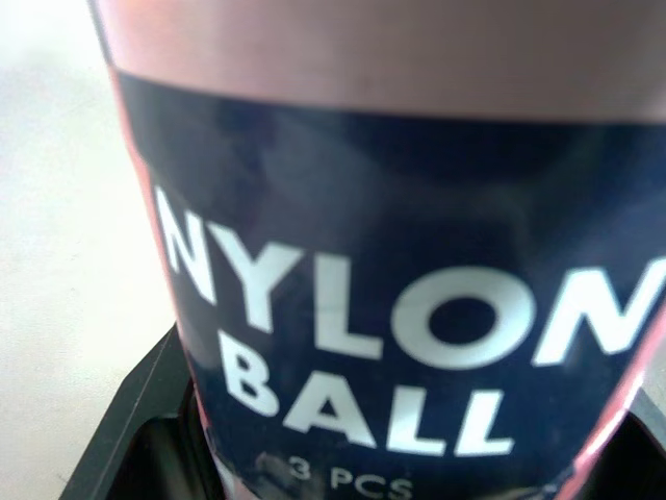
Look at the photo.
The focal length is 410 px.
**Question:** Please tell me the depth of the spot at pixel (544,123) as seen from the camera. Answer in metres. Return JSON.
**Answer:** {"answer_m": 0.04}

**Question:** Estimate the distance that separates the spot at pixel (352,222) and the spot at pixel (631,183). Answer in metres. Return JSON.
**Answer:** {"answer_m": 0.03}

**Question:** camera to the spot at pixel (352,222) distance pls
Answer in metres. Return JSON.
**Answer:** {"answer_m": 0.04}

